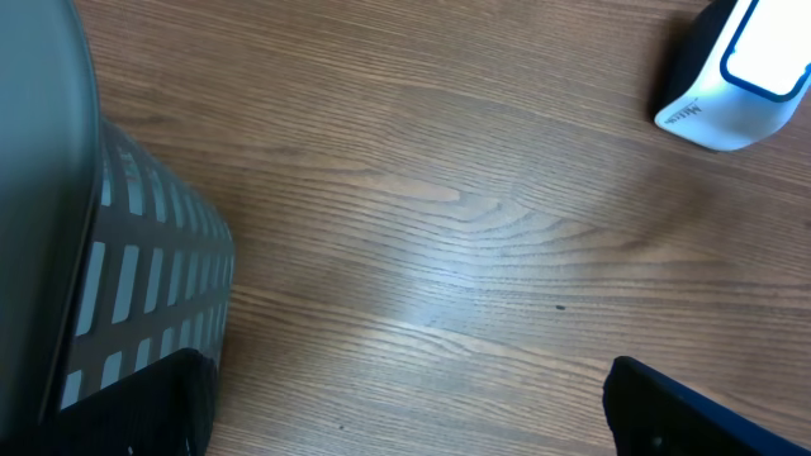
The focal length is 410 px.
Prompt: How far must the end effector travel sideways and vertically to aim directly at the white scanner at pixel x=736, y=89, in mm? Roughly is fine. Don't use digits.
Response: two hundred sixty-nine millimetres to the right / twenty-nine millimetres up

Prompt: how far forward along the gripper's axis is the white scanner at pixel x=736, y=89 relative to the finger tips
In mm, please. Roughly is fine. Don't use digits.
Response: two hundred seventy-nine millimetres

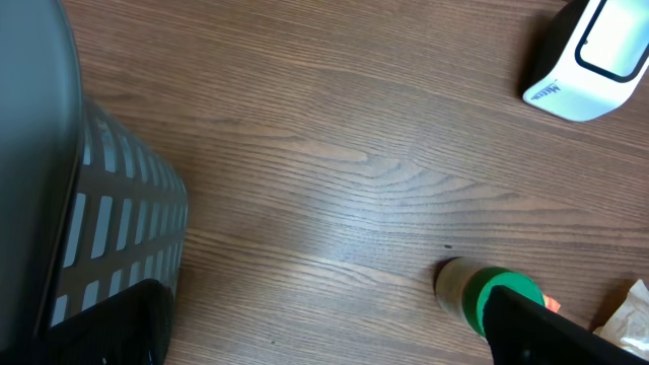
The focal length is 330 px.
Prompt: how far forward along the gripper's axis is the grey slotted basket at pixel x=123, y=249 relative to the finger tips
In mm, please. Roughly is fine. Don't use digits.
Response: sixty-four millimetres

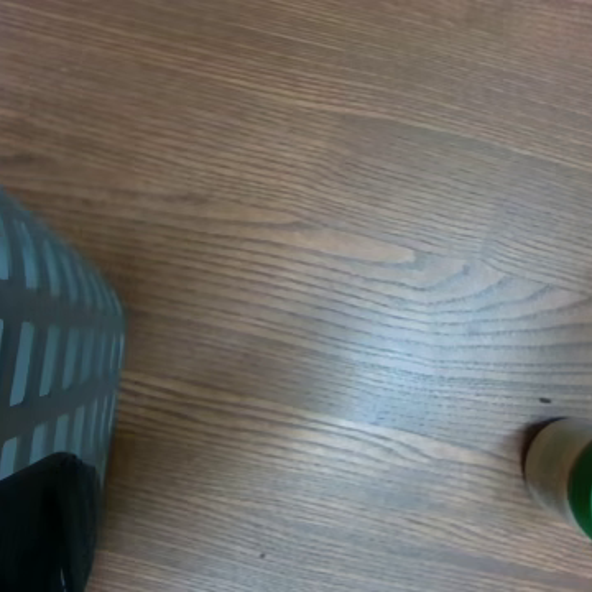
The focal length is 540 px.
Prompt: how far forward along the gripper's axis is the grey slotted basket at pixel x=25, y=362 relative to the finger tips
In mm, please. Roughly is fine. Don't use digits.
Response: seventy-six millimetres

